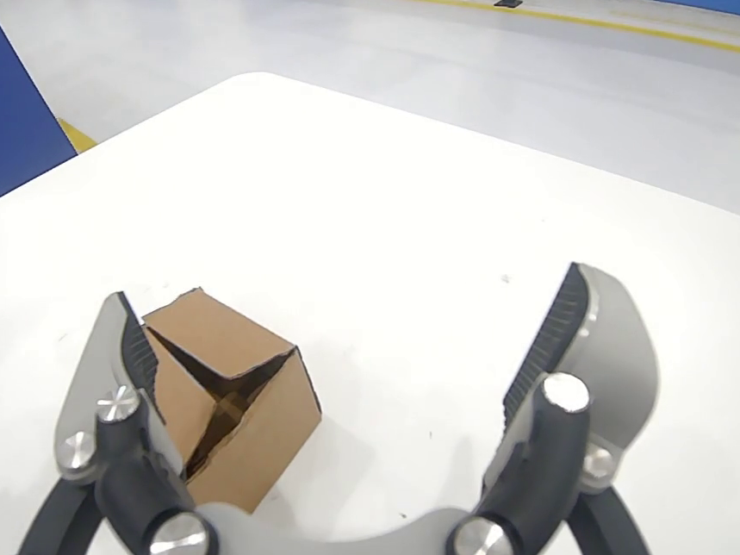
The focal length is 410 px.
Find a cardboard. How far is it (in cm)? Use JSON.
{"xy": [239, 406], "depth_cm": 18.1}
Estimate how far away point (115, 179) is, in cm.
47.1
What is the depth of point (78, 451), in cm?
7.7
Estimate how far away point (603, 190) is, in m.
0.388
